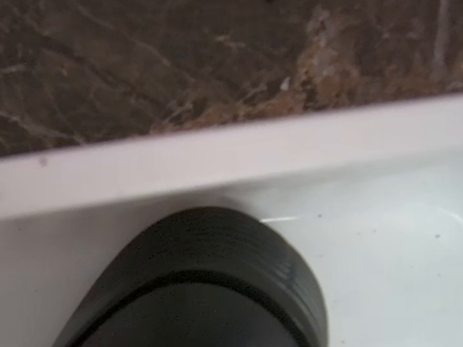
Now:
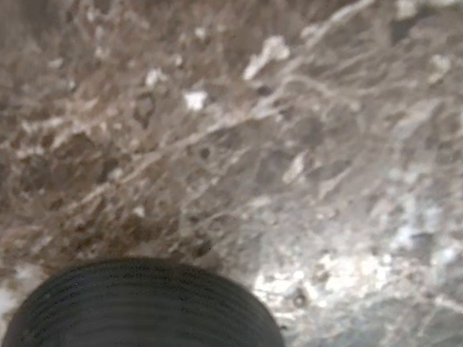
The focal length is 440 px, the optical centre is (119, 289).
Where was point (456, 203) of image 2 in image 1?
out of view
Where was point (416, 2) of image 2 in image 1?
out of view
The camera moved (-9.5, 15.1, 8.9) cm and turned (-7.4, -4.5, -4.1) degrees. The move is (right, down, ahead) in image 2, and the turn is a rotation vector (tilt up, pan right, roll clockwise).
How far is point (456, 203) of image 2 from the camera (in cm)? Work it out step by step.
Same point in image 1: out of view, so can't triangulate
Estimated depth ≈ 8.6 cm
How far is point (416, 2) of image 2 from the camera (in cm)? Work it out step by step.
Same point in image 1: out of view, so can't triangulate
Estimated depth ≈ 7.4 cm
